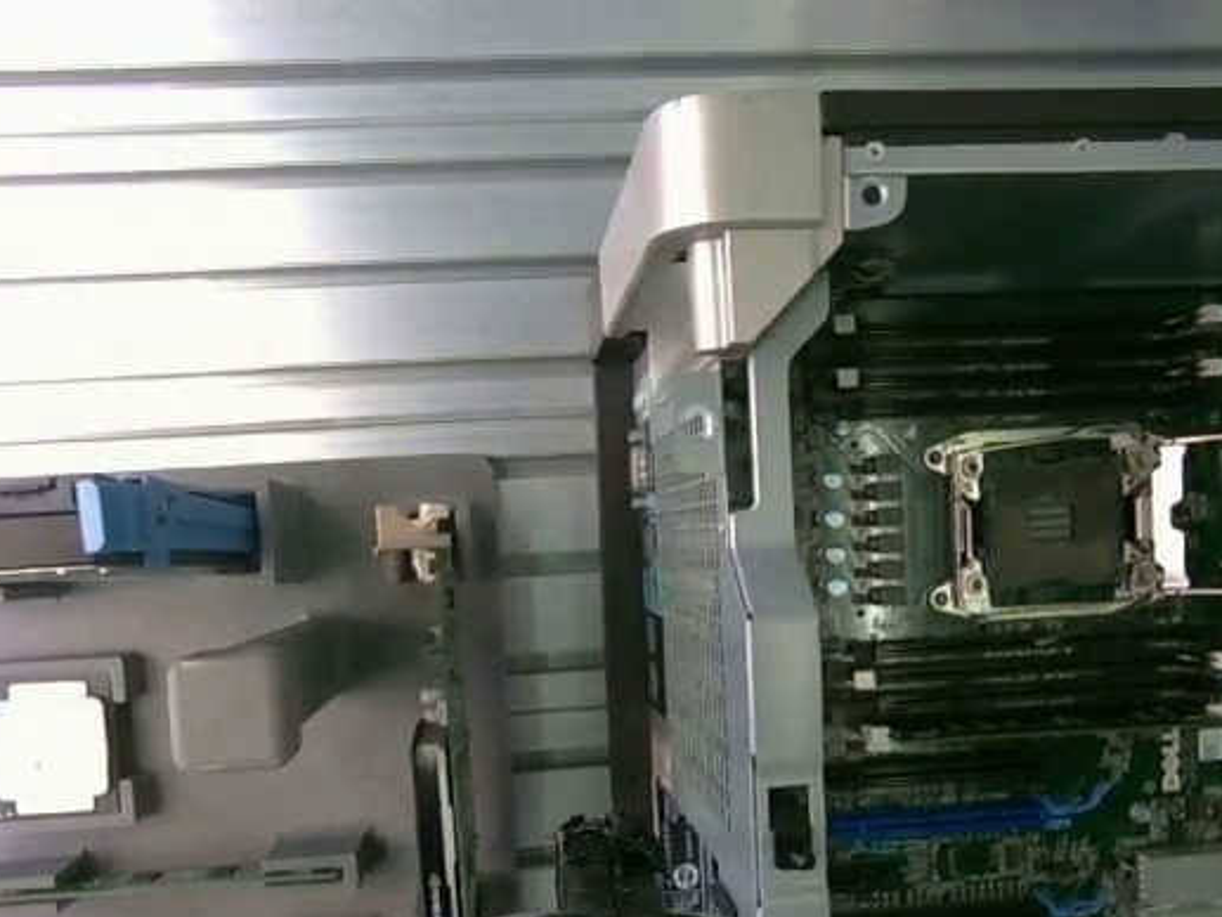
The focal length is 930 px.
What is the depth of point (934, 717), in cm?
36.8
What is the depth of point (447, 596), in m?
0.304
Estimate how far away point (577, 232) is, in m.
0.371
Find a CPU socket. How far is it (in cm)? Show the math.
Location: (1048, 502)
Edge pixels: (950, 525), (1148, 521)
Span in the image = sqrt((1148 - 950)^2 + (525 - 521)^2) = 198 px
Actual span: about 8.1 cm
Distance from the camera = focal length * actual span / span in the image = 930 * 8.1 / 198 = 38.0 cm
